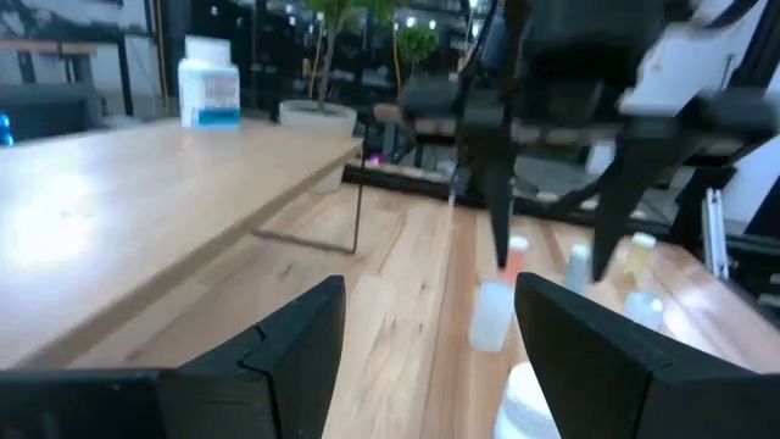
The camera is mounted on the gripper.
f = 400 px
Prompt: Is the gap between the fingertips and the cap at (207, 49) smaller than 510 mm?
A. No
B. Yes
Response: B

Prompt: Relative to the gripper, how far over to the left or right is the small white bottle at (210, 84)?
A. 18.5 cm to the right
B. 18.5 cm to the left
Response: B

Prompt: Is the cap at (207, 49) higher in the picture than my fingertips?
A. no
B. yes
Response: B

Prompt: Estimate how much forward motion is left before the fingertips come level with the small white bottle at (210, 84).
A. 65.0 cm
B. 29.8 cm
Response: B

